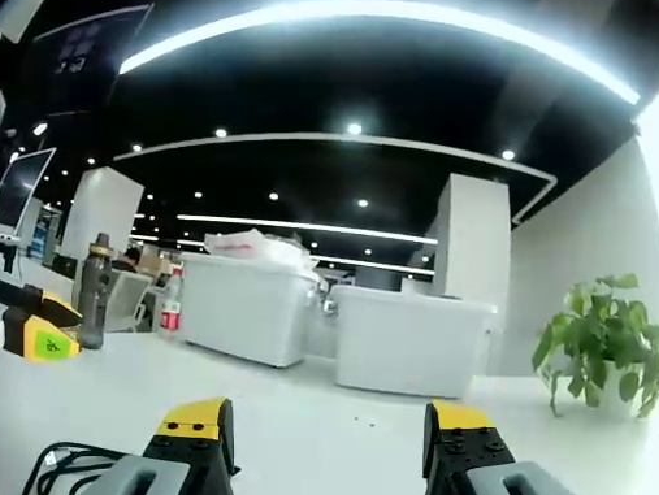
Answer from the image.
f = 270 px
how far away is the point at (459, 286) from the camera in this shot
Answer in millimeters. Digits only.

2423

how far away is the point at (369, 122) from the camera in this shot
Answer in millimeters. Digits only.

2634

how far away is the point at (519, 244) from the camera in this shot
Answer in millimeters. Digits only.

3352

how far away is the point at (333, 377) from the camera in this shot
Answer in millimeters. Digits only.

659

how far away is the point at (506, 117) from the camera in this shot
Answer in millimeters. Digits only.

1984

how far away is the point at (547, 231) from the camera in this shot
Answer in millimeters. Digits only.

2620

